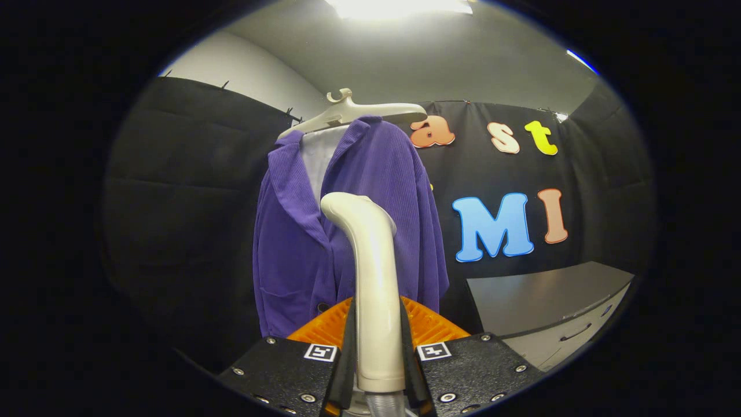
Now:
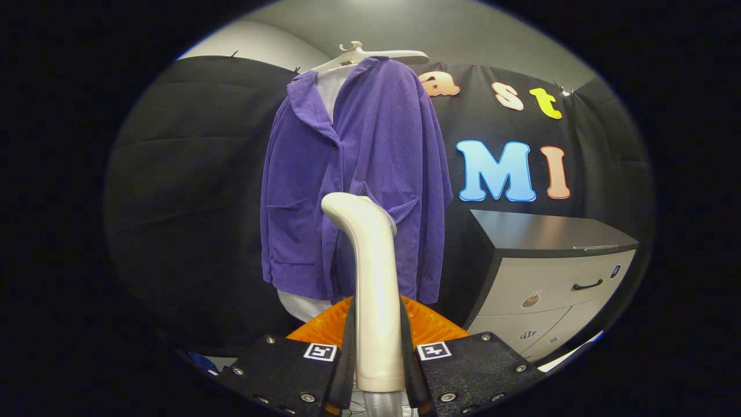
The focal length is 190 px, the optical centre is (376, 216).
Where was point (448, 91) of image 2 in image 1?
[443, 140]
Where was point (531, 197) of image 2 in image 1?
[529, 249]
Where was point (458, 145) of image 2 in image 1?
[454, 203]
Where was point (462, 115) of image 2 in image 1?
[457, 168]
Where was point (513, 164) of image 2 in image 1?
[510, 218]
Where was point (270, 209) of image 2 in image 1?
[264, 293]
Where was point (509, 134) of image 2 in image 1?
[506, 184]
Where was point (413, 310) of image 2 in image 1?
on the gripper
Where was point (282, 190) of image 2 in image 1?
[273, 280]
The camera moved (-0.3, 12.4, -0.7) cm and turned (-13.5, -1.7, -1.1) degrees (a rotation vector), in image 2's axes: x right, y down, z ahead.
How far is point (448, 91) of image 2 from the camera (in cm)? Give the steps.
In image 1: (443, 140)
Lens distortion: too large to triangulate
Estimated depth: about 72.5 cm
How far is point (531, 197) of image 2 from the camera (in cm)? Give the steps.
In image 1: (529, 249)
Lens distortion: too large to triangulate
Estimated depth: about 61.3 cm
